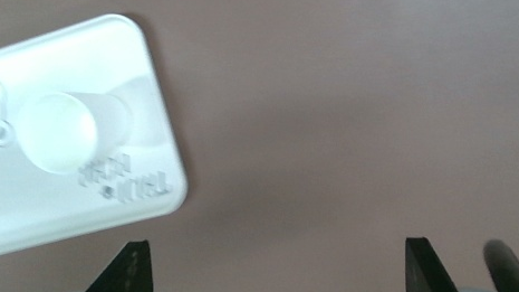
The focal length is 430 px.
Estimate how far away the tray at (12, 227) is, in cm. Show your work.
Physical span ≈ 22.4 cm
Edge pixels: (23, 41), (72, 236)
Apparent span = √((72 − 23)² + (236 − 41)²) = 201 px
Depth = focal length × physical span ÷ apparent span = 430 × 22.4 ÷ 201 = 47.9 cm
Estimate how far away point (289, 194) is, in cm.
45.3
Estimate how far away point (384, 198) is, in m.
0.440
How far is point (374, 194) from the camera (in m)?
0.441
